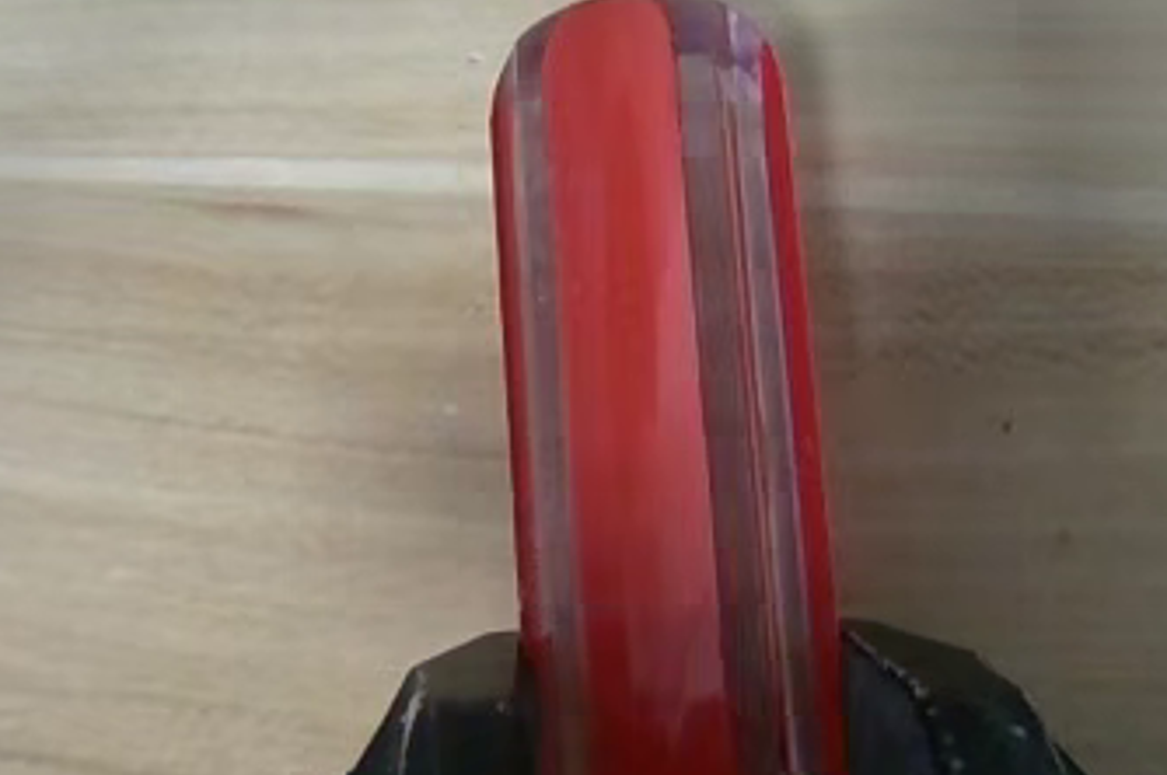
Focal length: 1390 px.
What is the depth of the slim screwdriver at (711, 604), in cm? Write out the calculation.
Physical size ≈ 2.2 cm
Opposite edges: (522, 616), (832, 597)
Apparent size = √((832 - 522)² + (616 - 597)²) = 311 px
Distance = focal length · physical size / apparent size = 1390 · 2.2 / 311 = 9.8 cm
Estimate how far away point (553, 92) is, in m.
0.104
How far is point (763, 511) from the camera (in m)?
0.097
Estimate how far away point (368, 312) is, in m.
0.135
